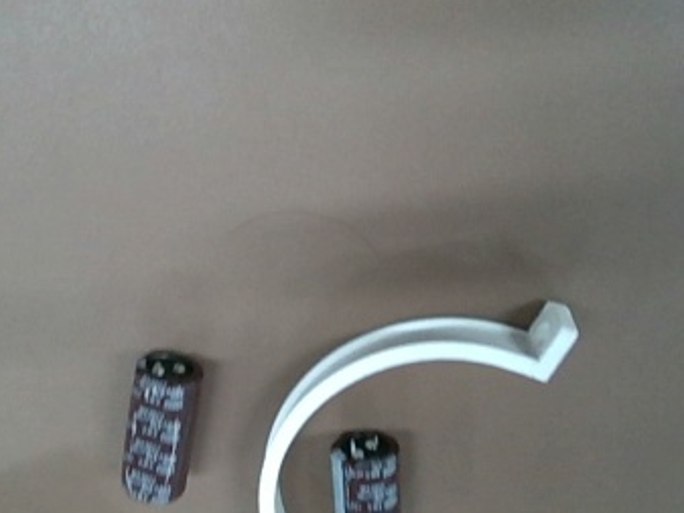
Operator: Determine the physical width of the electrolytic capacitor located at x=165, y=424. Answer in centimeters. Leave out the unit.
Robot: 2.9
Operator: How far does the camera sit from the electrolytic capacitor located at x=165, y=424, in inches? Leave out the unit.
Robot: 13.1
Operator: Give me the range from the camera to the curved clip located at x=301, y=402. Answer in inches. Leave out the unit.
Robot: 12.9
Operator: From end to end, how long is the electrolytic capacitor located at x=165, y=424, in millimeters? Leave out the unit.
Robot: 68
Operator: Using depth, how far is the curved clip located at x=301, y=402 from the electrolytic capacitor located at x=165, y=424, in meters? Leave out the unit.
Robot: 0.058
